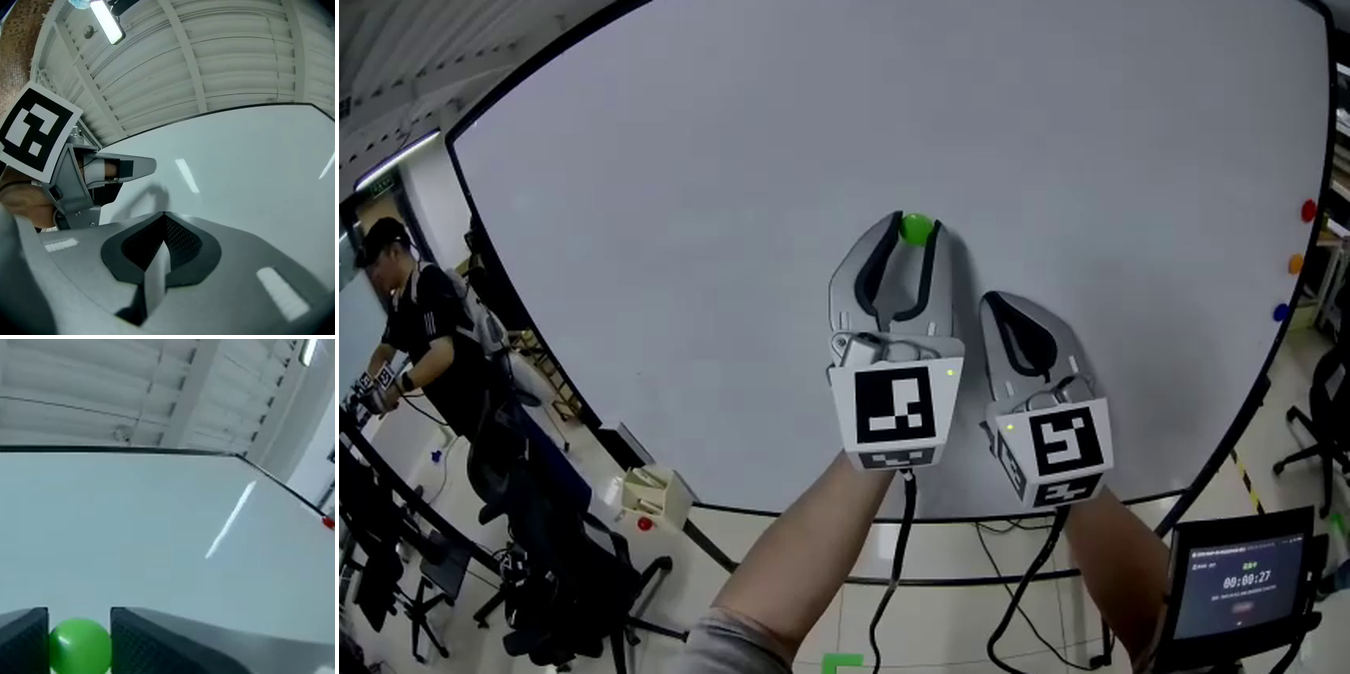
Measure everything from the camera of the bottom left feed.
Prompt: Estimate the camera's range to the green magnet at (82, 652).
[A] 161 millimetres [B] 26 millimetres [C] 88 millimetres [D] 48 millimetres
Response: C

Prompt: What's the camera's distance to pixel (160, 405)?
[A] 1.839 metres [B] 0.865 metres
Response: A

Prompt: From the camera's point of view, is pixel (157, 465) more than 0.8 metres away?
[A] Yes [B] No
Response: B

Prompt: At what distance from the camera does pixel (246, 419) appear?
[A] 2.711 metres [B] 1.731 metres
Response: A

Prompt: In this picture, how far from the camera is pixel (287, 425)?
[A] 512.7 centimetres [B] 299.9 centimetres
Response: B

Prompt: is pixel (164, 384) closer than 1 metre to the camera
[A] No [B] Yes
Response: A

